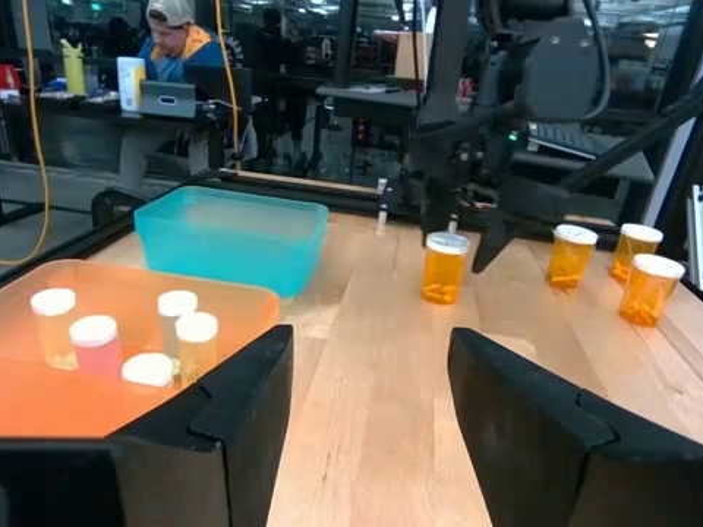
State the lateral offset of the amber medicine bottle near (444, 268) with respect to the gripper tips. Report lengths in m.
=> Right 0.104 m.
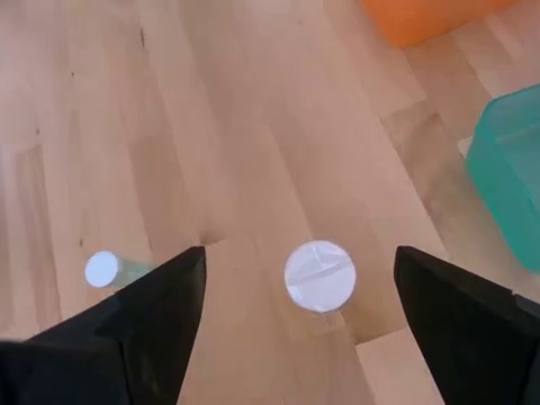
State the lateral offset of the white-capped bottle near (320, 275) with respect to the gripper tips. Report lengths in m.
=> Right 0.023 m.
